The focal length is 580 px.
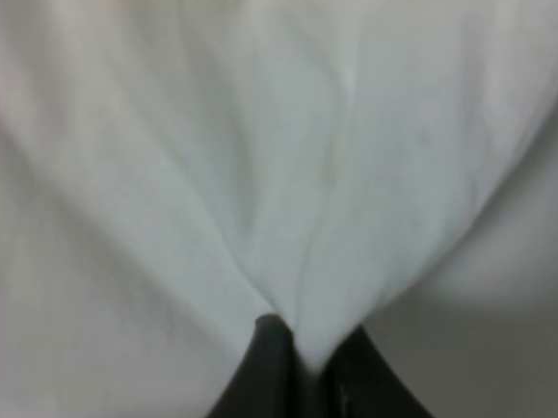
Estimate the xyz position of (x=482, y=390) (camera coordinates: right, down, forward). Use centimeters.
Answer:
(5.0, 4.5, 14.3)

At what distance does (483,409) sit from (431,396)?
0.045 feet

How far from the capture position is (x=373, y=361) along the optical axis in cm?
9.6

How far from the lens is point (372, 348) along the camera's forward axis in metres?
0.101

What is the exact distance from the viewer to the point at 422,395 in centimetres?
14.3

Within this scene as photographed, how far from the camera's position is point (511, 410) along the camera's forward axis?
145mm

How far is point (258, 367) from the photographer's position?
9.5 centimetres

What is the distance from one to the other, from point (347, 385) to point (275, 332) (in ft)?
0.061

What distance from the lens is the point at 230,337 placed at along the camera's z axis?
0.456 feet

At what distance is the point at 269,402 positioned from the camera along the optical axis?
0.084 m

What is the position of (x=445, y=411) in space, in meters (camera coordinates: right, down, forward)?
(0.041, 0.050, 0.145)

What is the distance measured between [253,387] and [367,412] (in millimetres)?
18

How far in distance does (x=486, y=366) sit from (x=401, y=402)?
0.215 ft

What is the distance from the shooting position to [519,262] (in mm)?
135

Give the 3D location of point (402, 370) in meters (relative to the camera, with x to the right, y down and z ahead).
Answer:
(0.030, 0.039, 0.142)

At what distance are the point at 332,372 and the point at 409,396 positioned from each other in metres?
0.017

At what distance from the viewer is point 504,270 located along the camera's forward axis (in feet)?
0.445
